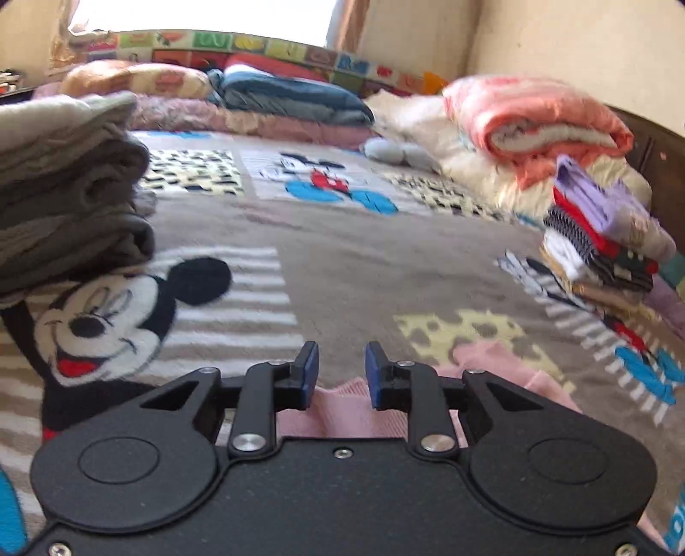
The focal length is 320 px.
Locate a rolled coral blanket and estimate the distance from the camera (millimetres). <535, 124>, 710 mm
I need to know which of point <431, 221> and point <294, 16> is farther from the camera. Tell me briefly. Comparing how far point <431, 221> and point <294, 16> are from the camera, the farther is point <294, 16>.
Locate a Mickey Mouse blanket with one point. <343, 257>
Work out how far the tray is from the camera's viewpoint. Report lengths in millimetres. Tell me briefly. The camera can't see the tray from here.
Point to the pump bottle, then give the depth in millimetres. I don't see any pump bottle in this image.
